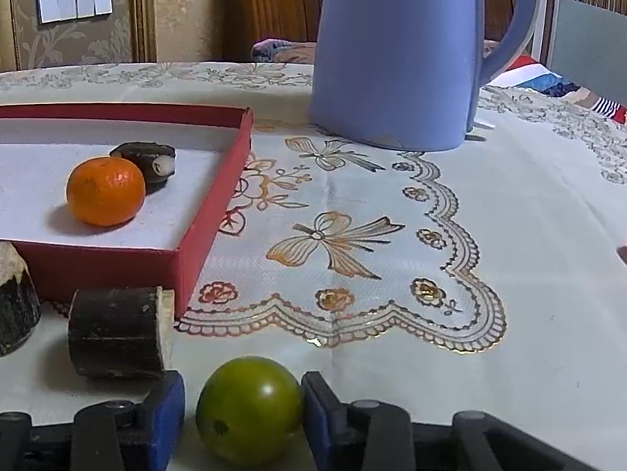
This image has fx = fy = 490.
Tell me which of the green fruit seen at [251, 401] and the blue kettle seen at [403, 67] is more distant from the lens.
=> The blue kettle is farther.
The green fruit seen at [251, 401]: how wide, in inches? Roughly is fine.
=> The green fruit seen at [251, 401]: about 1 in.
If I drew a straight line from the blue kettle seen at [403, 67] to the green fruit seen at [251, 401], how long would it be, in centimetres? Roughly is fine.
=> Approximately 32 cm.
